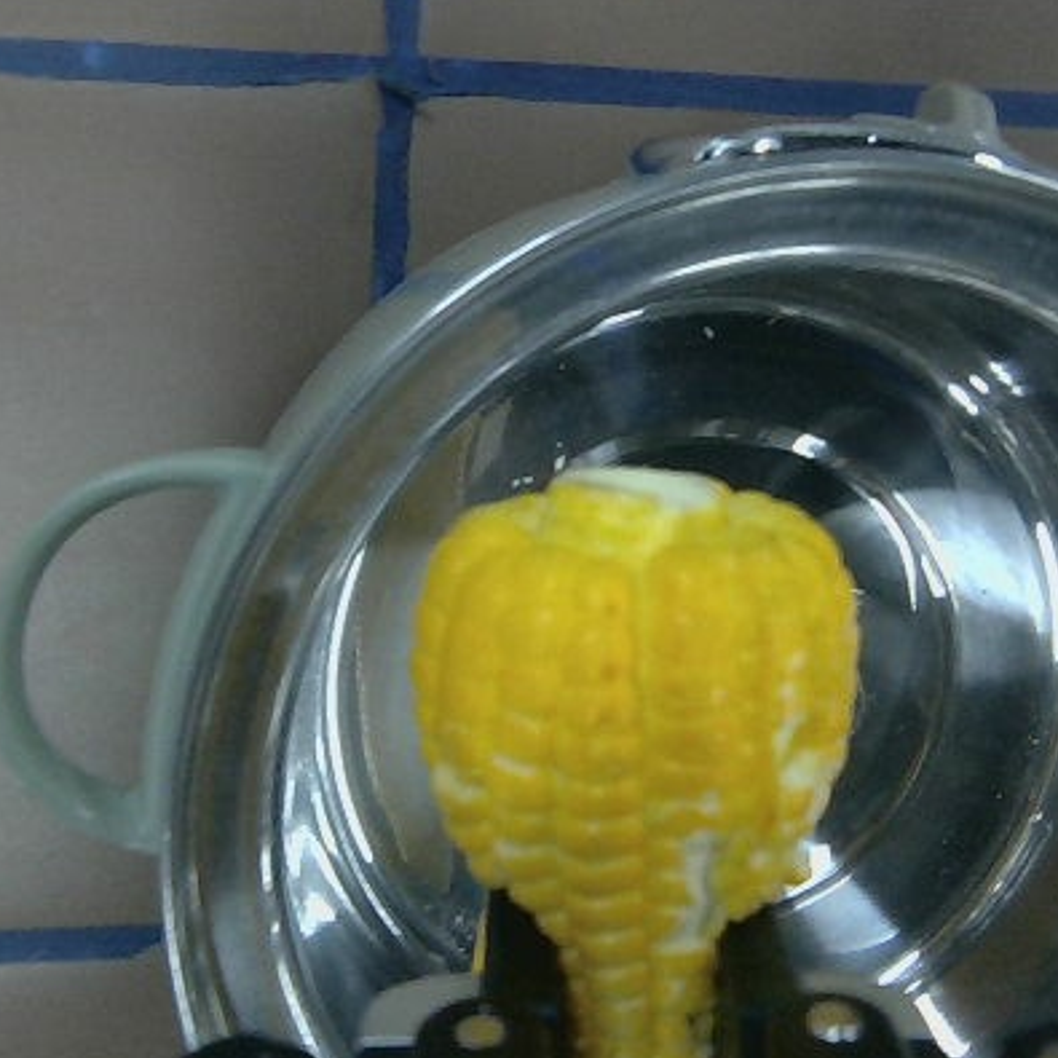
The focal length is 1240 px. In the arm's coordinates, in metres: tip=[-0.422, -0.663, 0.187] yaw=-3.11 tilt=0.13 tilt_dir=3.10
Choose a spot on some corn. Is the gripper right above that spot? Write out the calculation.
Corn: pixel (636, 652)
Spot straight below the gripper: (617, 925)
Error right in the image ≈ -0.004 m
Error up in the image ≈ 0.044 m
Image right, in the arm's axes = (cos(yaw), sin(yaw)) = (cos(-3.11), sin(-3.11)) = (-1.000, -0.032)
Image up, in the arm's axes = (-sin(yaw), cos(yaw)) = (0.032, -1.000)
Move = error right · image right + error up · image up = -0.004 · (-1.000, -0.032) + 0.044 · (0.032, -1.000) = (0.005, -0.044) m
Goal = tip + move = (-0.422, -0.663) + (0.005, -0.044) = (-0.417, -0.707) m
Distance to move = √(0.005² + (-0.044)²) = 0.044 m
Lined up (within 0.02 m)? 0.044 ≥ 0.02, so no
